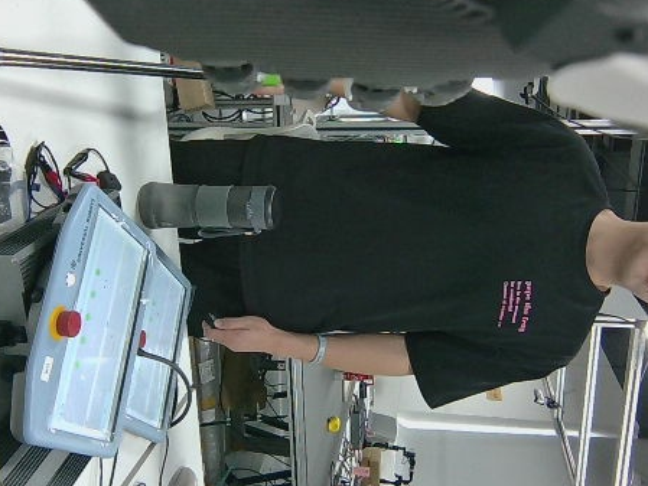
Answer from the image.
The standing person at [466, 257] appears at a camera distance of 1.09 m.
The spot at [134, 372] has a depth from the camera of 0.94 m.
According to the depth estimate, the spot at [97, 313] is 0.79 m from the camera.
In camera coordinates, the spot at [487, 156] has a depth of 1.11 m.
